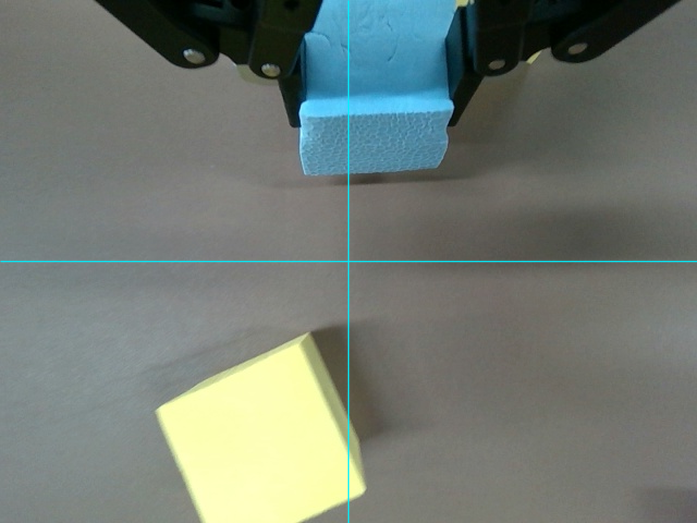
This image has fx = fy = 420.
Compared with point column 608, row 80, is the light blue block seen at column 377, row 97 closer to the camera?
yes
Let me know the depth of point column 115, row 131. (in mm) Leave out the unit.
232
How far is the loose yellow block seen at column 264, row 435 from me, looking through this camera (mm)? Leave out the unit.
162
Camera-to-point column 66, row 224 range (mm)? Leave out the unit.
226
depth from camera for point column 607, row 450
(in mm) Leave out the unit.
219
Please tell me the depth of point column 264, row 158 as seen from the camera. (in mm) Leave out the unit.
232
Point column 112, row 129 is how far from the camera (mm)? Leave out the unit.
232
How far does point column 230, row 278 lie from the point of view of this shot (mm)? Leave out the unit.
225
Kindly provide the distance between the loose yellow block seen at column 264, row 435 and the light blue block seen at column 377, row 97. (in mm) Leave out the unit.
130
